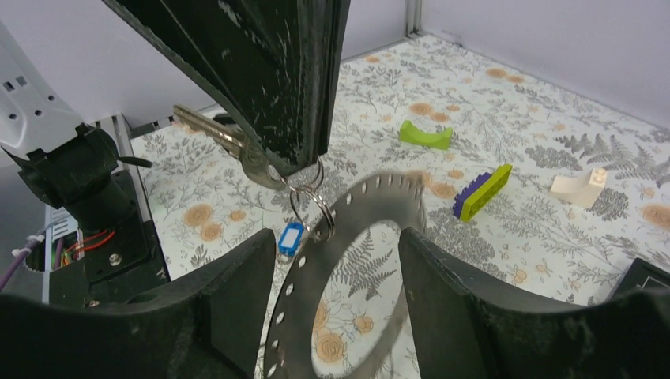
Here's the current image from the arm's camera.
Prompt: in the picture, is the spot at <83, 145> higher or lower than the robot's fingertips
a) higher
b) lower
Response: a

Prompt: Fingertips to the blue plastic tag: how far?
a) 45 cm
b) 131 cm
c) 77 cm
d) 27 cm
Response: d

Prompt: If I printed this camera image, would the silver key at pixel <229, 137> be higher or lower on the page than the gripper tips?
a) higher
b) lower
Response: a

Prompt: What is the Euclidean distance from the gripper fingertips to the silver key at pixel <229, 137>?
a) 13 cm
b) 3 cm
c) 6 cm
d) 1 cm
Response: c

